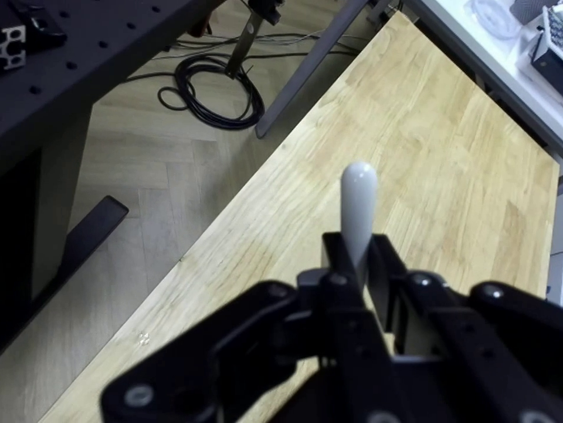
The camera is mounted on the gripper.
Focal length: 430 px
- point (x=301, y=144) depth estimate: 62 cm
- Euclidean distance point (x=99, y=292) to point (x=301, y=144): 71 cm
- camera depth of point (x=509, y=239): 77 cm
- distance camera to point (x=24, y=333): 95 cm
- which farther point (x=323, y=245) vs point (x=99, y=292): point (x=99, y=292)
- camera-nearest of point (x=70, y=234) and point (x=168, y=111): point (x=70, y=234)
